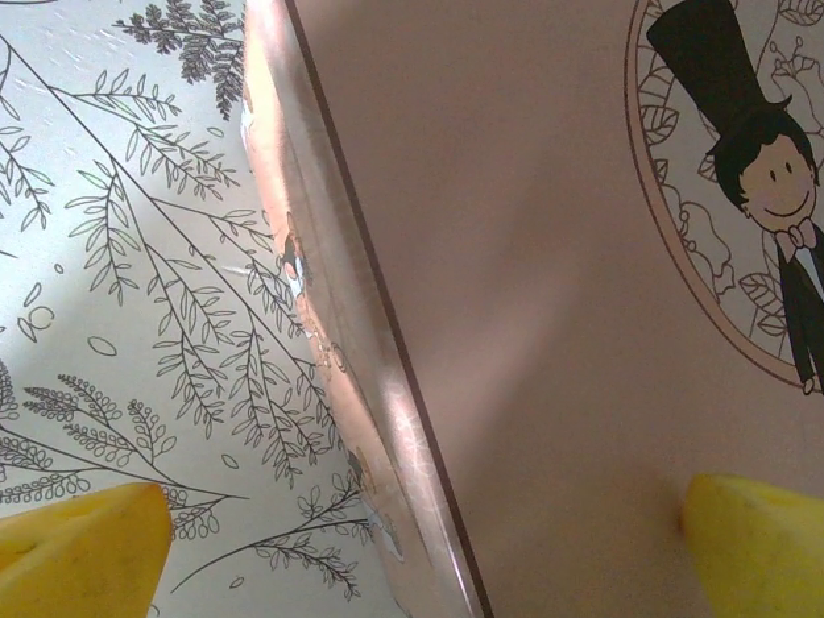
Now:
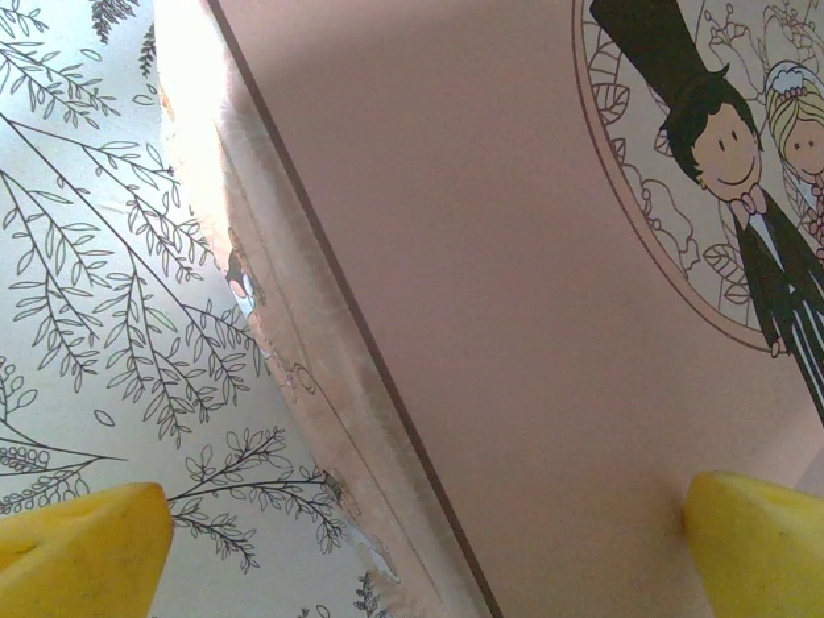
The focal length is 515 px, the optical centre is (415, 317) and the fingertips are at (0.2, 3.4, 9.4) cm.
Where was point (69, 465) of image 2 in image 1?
[202, 503]
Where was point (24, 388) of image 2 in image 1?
[166, 435]
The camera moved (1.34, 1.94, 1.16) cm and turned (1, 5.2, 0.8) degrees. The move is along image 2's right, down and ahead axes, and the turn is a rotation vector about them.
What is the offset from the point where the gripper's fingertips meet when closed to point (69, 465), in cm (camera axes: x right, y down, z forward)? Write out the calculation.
Same point in image 1: (202, 503)
Lens distortion: small
Corrected for the turn = (202, 503) rotated by (-1, -5.2, -0.8) degrees = (146, 525)
Shift in x = 146 - 69 = 77 px
Pixels from centre = 146 - 415 = -269 px
Depth = (focal length · move right - pixels from centre · move ahead) / shift = (515 · 1.34 - (-269) · 1.16) / 77 = (690.1 - (-312.04)) / 77 = 1002.14 / 77 = 13.0 cm
Right of the camera ≈ -8.9 cm
Down from the camera ≈ 3.8 cm
Offset = (right, down, depth) - fingertips = (-8.9, 3.8, 13.0) - (0.2, 3.4, 9.4) = (-9.1, 0.4, 3.6) cm
Would closing now pinch that exact spot? no
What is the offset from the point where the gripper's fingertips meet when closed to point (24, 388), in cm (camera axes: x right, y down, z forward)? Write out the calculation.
Same point in image 1: (166, 435)
Lens distortion: small
Corrected for the turn = (166, 435) rotated by (-1, -5.2, -0.8) degrees = (106, 455)
Shift in x = 106 - 24 = 82 px
Pixels from centre = 106 - 415 = -309 px
Depth = (focal length · move right - pixels from centre · move ahead) / shift = (515 · 1.34 - (-309) · 1.16) / 82 = (690.1 - (-358.44)) / 82 = 1048.54 / 82 = 12.8 cm
Right of the camera ≈ -9.9 cm
Down from the camera ≈ 1.8 cm
Offset = (right, down, depth) - fingertips = (-9.9, 1.8, 12.8) - (0.2, 3.4, 9.4) = (-10.1, -1.6, 3.4) cm
Would closing now pinch that exact spot? no
